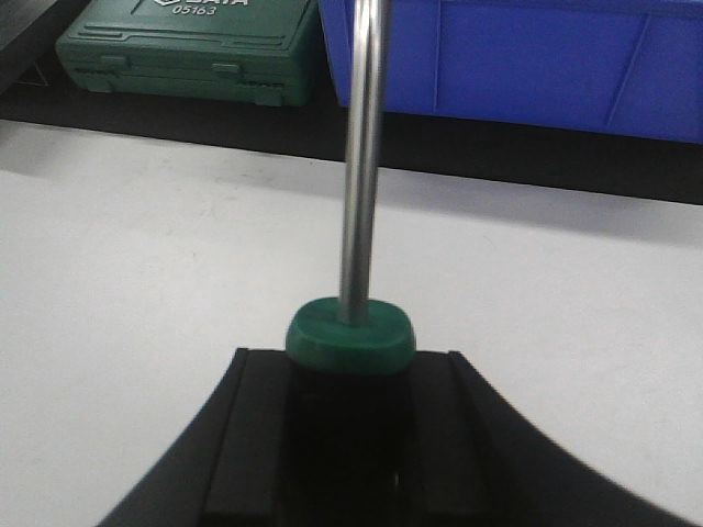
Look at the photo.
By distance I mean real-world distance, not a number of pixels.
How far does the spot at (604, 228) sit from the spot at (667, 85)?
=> 15.6 centimetres
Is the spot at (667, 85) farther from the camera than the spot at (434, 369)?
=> Yes
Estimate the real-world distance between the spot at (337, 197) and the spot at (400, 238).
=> 9.7 centimetres
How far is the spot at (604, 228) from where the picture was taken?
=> 59.8 centimetres
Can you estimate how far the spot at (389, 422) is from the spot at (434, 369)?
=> 1.3 centimetres
